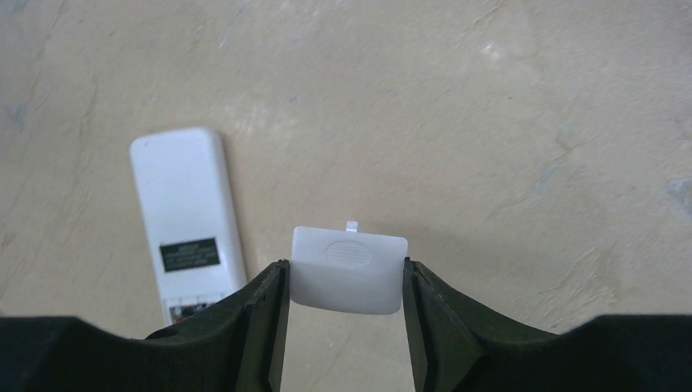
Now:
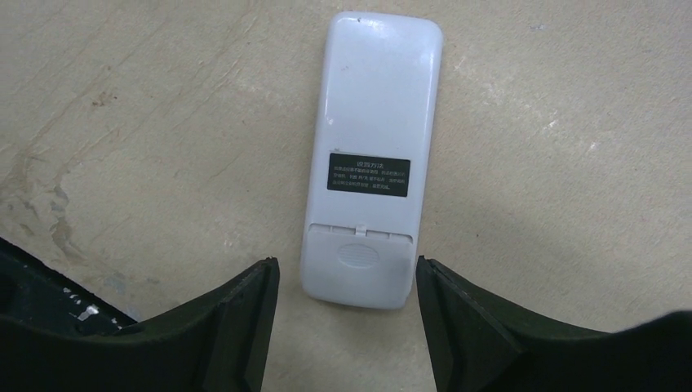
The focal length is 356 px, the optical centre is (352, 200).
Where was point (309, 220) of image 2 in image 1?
[161, 297]
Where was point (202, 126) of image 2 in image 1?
[80, 241]
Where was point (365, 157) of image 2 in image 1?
[183, 242]
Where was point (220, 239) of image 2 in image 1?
[119, 319]
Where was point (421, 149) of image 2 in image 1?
[221, 226]
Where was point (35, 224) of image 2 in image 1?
out of view
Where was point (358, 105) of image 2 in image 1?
[166, 206]
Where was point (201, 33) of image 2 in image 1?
[57, 173]
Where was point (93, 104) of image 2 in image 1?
[2, 244]
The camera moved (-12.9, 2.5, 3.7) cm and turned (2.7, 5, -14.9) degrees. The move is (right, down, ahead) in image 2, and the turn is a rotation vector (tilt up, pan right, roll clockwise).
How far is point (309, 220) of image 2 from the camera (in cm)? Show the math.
In image 1: (161, 297)
Lens distortion: small
Corrected for the turn = (161, 297) rotated by (-2.7, -5, 14.9) degrees = (94, 261)
Disparity in x = 94 - 309 = -215 px
Pixels from centre = 94 - 352 = -258 px
Depth = (focal length * move right - pixels from centre * move ahead) / disparity = (356 * (-12.9) - (-258) * 3.7) / (-215) = (-4592.4 - (-954.6)) / (-215) = -3637.8 / (-215) = 16.9 cm
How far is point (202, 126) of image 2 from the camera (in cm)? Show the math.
In image 1: (80, 241)
Lens distortion: small
Corrected for the turn = (80, 241) rotated by (-2.7, -5, 14.9) degrees = (23, 180)
Disparity in x = 23 - 202 = -179 px
Pixels from centre = 23 - 352 = -329 px
Depth = (focal length * move right - pixels from centre * move ahead) / disparity = (356 * (-12.9) - (-329) * 3.7) / (-179) = (-4592.4 - (-1217.3)) / (-179) = -3375.1 / (-179) = 18.9 cm
